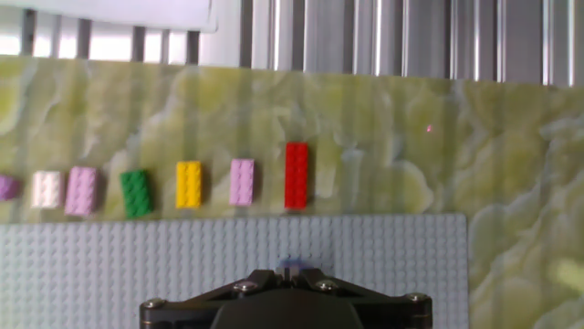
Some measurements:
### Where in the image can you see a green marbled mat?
[383, 137]

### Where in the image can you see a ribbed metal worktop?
[411, 37]

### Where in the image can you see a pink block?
[243, 183]

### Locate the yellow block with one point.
[190, 184]

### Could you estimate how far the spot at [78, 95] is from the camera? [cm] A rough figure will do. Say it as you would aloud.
Thirty centimetres

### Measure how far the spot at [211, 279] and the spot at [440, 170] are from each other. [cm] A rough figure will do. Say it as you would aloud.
Nineteen centimetres

